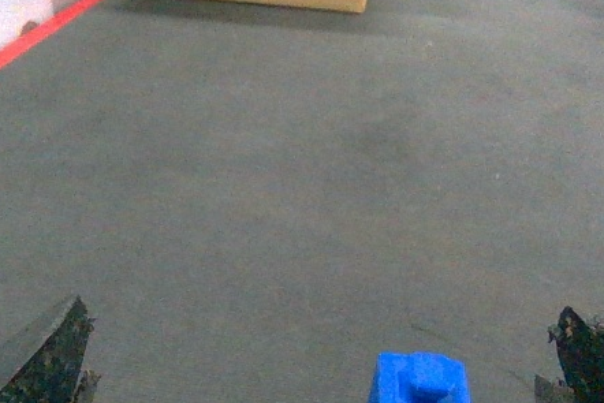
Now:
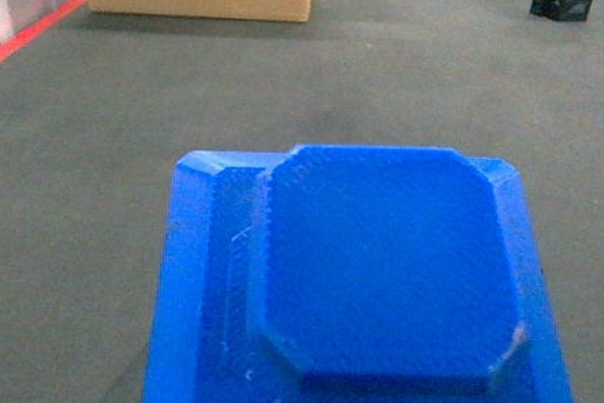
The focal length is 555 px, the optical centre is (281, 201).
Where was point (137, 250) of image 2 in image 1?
[148, 287]
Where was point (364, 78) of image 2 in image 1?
[422, 83]
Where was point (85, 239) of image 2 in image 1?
[92, 268]
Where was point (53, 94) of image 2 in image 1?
[83, 86]
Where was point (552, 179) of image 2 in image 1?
out of view
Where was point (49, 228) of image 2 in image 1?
[56, 251]
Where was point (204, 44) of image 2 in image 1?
[249, 34]
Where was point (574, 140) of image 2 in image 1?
out of view
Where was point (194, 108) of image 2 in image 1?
[231, 111]
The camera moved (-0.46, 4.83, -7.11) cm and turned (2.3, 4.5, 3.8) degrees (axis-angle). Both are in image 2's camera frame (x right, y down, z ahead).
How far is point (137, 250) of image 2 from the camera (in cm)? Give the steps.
In image 1: (148, 287)
Lens distortion: small
Corrected for the turn = (148, 287) rotated by (-2.3, -4.5, -3.8) degrees = (107, 323)
Disparity in y = 323 - 250 = 73 px
Pixels from centre = 323 - 201 = 122 px
Depth = (focal length * move down - pixels from centre * move ahead) / disparity = (555 * 4.83 - 122 * (-7.11)) / 73 = (2680.65 - (-867.42)) / 73 = 3548.07 / 73 = 48.6 cm
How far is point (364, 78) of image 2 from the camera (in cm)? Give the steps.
In image 1: (422, 83)
Lens distortion: small
Corrected for the turn = (422, 83) rotated by (-2.3, -4.5, -3.8) degrees = (368, 100)
Disparity in y = 100 - 78 = 22 px
Pixels from centre = 100 - 201 = -101 px
Depth = (focal length * move down - pixels from centre * move ahead) / disparity = (555 * 4.83 - (-101) * (-7.11)) / 22 = (2680.65 - 718.11) / 22 = 1962.54 / 22 = 89.2 cm
